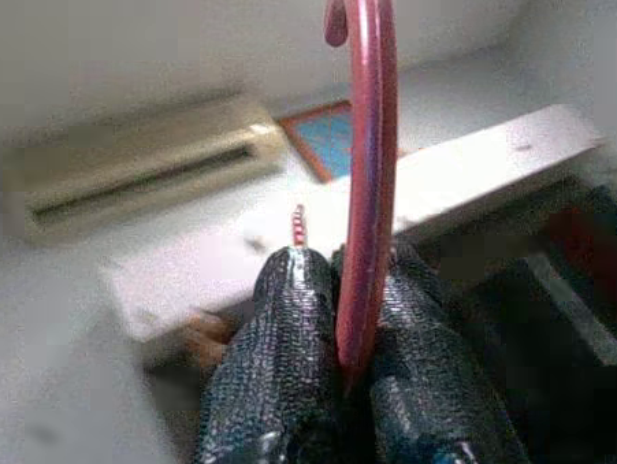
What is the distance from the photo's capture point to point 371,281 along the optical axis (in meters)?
0.066

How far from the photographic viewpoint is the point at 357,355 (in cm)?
6.4

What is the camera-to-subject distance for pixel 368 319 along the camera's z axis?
0.065 meters

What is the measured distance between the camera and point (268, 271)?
8.8cm

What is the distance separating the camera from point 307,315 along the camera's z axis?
0.068 metres

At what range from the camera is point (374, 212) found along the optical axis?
6.6 cm

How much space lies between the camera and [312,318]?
0.068 metres

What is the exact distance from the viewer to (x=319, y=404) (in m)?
0.058

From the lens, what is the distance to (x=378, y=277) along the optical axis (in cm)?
6.6

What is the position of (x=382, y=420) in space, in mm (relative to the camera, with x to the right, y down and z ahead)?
(8, 20, 60)
